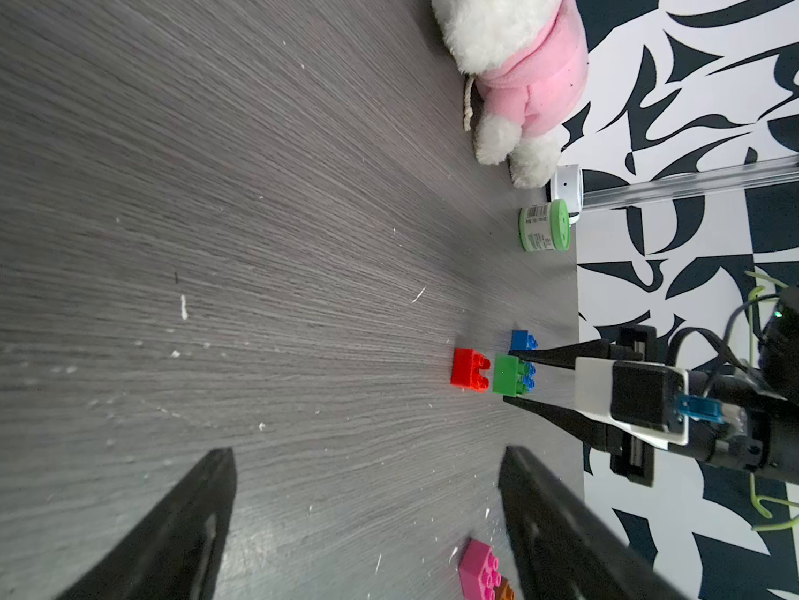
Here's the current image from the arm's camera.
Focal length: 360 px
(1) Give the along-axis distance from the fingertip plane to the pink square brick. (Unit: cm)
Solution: ~10.3 centimeters
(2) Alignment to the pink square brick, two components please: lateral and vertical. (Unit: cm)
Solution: right by 10.1 centimeters, down by 26.5 centimeters
